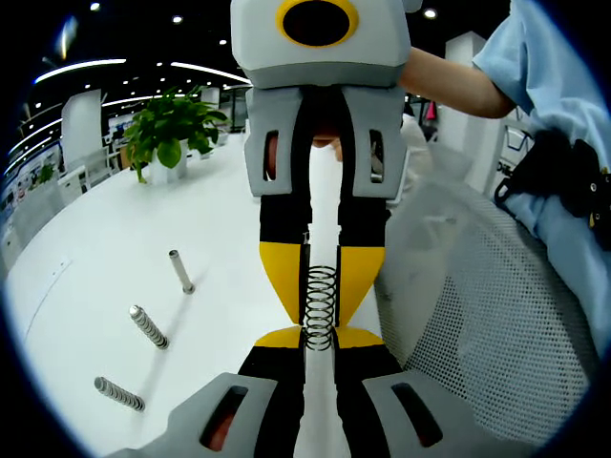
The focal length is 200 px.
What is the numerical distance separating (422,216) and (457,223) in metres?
0.057

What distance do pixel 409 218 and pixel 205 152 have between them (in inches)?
23.86

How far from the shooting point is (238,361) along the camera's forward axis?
15.1cm

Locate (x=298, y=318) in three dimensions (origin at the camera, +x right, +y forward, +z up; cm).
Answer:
(-0.8, 10.2, -4.7)

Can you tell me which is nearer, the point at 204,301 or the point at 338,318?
the point at 338,318

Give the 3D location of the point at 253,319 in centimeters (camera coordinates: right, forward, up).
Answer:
(-6.4, 19.5, -9.4)

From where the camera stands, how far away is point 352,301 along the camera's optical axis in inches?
3.76

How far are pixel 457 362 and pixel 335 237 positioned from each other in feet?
0.867

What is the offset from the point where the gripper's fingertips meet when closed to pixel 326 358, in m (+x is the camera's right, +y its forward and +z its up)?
(0.008, 0.049, -0.062)

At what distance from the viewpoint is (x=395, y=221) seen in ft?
0.952

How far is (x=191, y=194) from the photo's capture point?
1.482 ft

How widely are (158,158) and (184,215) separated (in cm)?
23.2

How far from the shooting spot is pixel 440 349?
0.496ft

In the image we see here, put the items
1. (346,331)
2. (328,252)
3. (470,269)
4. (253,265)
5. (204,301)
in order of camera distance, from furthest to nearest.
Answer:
(328,252)
(253,265)
(204,301)
(470,269)
(346,331)

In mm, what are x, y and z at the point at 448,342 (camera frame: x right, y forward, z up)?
(138, 150, -114)

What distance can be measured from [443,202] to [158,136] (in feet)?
2.149

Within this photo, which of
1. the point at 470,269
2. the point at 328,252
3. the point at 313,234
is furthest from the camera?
the point at 313,234

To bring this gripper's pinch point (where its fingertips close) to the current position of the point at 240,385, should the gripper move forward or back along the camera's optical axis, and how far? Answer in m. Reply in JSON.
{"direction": "back", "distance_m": 0.067}

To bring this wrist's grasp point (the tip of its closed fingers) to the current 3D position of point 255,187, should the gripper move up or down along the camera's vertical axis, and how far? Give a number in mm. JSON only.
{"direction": "up", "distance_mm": 80}

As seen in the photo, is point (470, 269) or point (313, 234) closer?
point (470, 269)

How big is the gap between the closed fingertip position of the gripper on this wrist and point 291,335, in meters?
0.029

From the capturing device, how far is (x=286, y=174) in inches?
3.71

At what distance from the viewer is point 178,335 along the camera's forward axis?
158mm

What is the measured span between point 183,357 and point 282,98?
0.228m

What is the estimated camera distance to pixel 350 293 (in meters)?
0.095

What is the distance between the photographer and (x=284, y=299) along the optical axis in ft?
0.328

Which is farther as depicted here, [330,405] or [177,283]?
[177,283]
